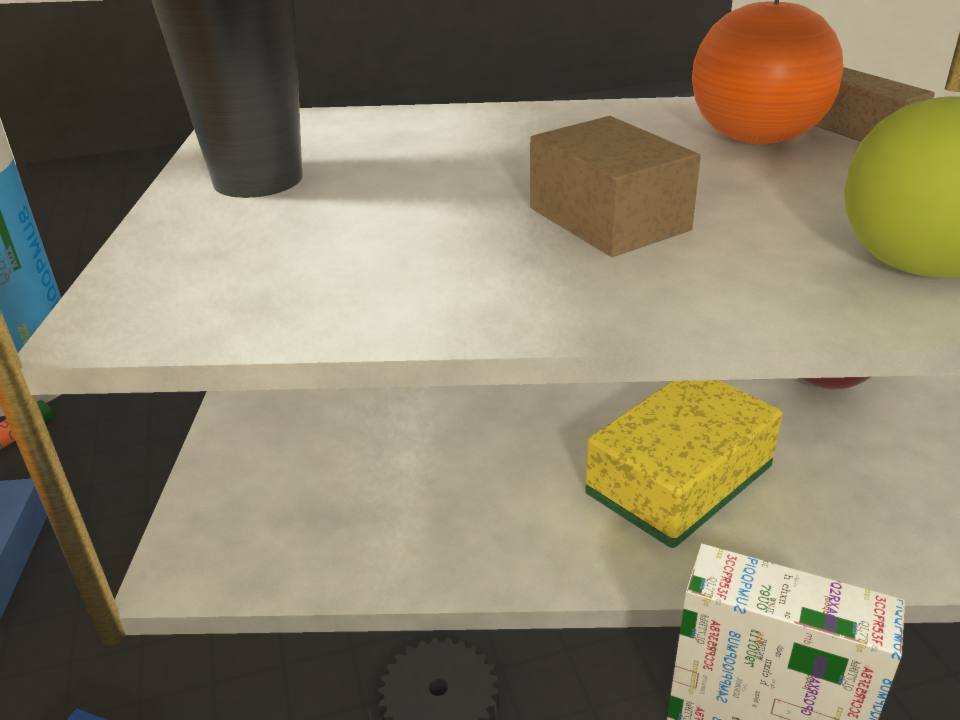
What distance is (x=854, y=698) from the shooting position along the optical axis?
332 millimetres

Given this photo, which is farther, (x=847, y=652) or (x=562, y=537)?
(x=562, y=537)

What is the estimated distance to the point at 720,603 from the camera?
334mm

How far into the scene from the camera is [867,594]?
334 millimetres

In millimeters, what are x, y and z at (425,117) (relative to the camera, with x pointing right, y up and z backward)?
(-35, 157, -574)

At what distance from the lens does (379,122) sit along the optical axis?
22.39 inches

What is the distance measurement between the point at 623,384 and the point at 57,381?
0.344 meters

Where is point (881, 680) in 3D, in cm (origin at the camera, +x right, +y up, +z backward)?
(14.6, -11.7, -32.1)

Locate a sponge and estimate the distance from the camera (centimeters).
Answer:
(681, 456), 45.2 centimeters

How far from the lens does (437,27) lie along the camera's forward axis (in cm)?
101.6

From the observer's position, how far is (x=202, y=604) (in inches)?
17.07

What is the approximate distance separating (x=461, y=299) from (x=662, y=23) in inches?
33.19

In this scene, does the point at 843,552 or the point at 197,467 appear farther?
the point at 197,467

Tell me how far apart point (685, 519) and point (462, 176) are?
22.0 cm

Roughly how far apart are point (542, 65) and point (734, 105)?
0.635 meters

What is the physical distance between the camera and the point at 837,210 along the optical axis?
440mm

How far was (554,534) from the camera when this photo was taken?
0.465 m

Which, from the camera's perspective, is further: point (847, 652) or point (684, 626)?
point (684, 626)
